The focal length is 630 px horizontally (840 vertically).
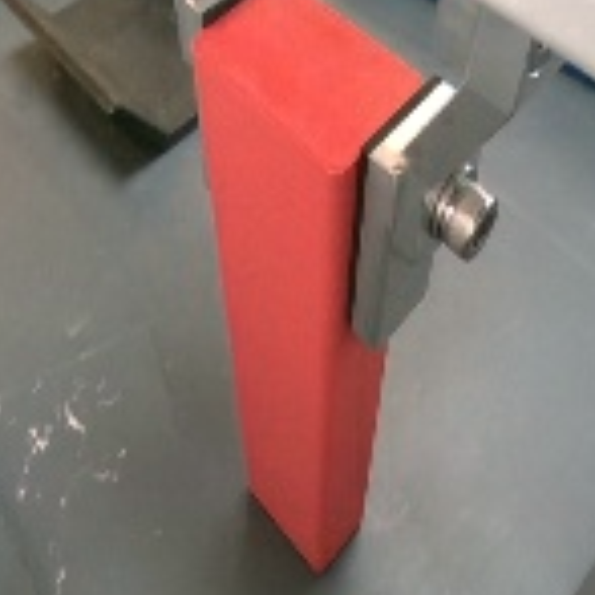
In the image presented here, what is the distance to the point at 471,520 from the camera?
238 mm

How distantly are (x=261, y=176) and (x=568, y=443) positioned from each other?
183 millimetres

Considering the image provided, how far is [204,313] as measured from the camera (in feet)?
0.94

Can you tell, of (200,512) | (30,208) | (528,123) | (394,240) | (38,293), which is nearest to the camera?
(394,240)

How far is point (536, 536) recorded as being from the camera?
0.23 m

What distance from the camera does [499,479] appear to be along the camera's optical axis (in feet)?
0.81

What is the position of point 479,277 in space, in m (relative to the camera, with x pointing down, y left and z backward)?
(-0.007, -0.084, -0.295)

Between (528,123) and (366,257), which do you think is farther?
(528,123)

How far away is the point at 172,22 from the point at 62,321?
6.57 inches

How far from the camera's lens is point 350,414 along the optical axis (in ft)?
0.56

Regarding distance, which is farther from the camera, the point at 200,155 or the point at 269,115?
the point at 200,155

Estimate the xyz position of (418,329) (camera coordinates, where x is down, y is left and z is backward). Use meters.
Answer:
(0.011, -0.054, -0.281)

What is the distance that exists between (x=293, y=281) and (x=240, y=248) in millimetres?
17

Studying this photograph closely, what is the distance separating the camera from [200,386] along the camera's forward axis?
268 mm

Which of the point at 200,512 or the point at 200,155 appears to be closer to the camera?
the point at 200,512

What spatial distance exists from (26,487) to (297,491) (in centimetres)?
12.0

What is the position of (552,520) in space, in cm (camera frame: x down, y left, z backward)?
(6.4, -9.7, -23.8)

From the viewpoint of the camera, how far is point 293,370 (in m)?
0.16

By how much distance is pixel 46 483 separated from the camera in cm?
24.7

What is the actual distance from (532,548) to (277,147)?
17.2 centimetres

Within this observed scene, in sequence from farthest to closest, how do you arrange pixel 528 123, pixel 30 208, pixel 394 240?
pixel 528 123 → pixel 30 208 → pixel 394 240

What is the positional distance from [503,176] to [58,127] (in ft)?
0.79

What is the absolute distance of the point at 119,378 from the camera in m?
0.27
